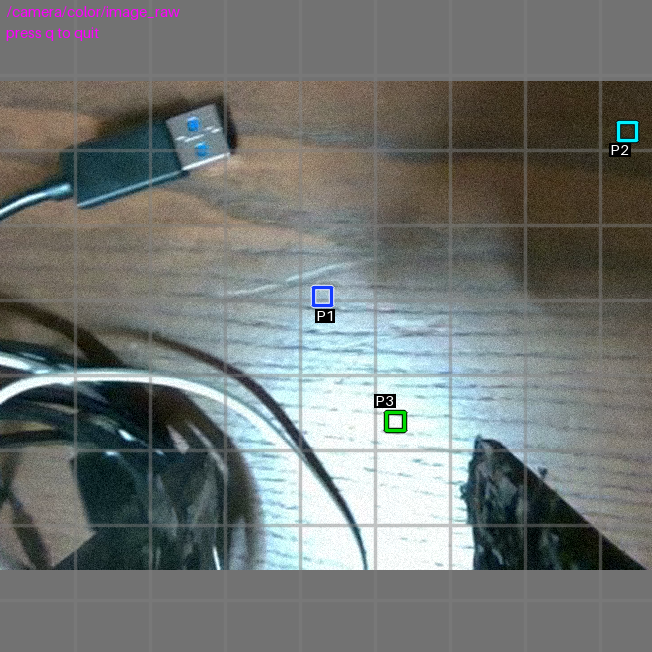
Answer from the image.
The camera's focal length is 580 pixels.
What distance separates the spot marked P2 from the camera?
11 centimeters, roughly.
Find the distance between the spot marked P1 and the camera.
The spot marked P1 sits about 14 centimeters away.
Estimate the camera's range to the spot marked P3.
Approximately 15 centimeters.
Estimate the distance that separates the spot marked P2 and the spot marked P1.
It's about 8 centimeters.
